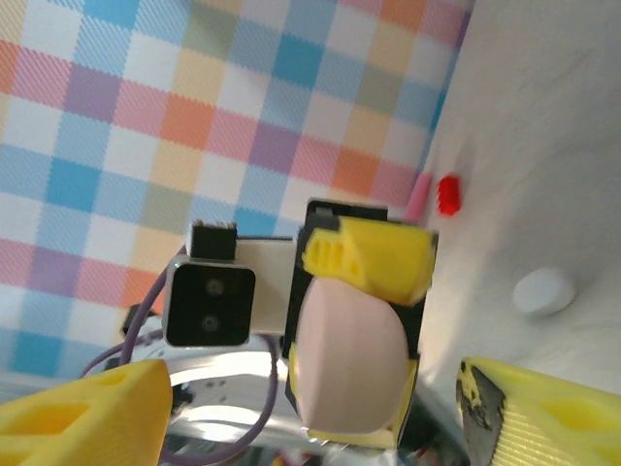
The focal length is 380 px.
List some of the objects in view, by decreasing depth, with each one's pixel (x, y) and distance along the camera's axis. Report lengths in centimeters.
- checkered cloth: [124, 123]; 71.8 cm
- pink stick: [415, 209]; 70.7 cm
- red plastic block: [448, 187]; 61.3 cm
- white round object: [547, 290]; 37.4 cm
- white round object: [351, 369]; 9.6 cm

